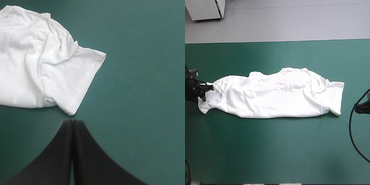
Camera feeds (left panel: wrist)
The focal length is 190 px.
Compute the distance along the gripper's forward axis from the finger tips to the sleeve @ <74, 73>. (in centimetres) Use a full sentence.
Projected onto the approach axis, the distance from the fingertips to the sleeve @ <74, 73> comes to 34.0 centimetres.
